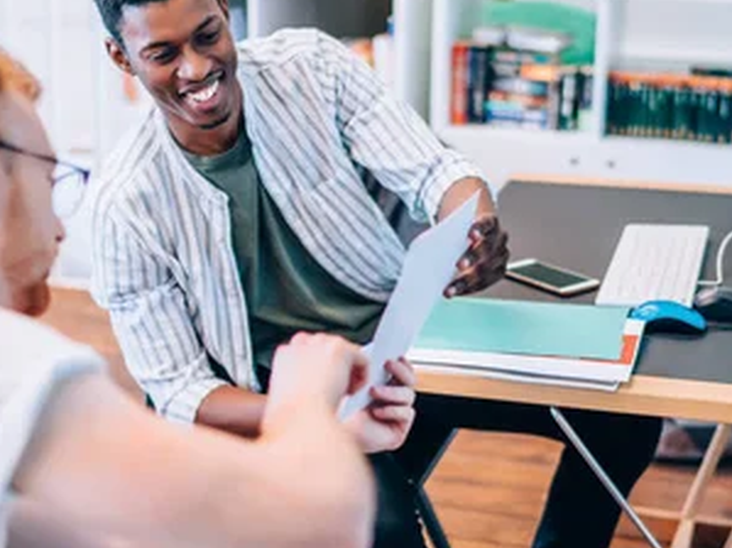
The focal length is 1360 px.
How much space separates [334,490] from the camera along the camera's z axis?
89 cm

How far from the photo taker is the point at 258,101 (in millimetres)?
2074

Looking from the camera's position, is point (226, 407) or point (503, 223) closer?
point (226, 407)

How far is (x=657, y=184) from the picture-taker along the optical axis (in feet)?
8.48

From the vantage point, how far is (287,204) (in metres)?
2.06

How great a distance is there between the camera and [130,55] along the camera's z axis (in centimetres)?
194

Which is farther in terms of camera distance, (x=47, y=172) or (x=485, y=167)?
(x=485, y=167)

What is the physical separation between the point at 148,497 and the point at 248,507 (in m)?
0.07

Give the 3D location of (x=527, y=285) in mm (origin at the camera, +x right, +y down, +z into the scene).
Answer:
(241, 17, 2035)

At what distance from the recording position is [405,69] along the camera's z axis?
12.5 ft

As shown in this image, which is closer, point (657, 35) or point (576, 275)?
point (576, 275)

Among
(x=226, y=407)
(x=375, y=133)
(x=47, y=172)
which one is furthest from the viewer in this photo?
(x=375, y=133)

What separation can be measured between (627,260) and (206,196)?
66cm

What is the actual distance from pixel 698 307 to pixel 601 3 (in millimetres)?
1903

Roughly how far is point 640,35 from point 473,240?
2699mm

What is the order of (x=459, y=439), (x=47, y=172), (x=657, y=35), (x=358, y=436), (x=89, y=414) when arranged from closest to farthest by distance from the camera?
(x=89, y=414) < (x=47, y=172) < (x=358, y=436) < (x=459, y=439) < (x=657, y=35)

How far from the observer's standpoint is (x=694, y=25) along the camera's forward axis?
4376 millimetres

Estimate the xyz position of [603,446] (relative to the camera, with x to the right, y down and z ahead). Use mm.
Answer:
(367, 267, 2109)

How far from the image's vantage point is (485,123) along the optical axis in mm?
3887

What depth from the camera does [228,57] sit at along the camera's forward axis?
195cm

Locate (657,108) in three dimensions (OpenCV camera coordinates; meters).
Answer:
(0.80, -0.45, 3.77)

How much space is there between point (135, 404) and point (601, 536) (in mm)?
1431

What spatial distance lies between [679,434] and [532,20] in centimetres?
163
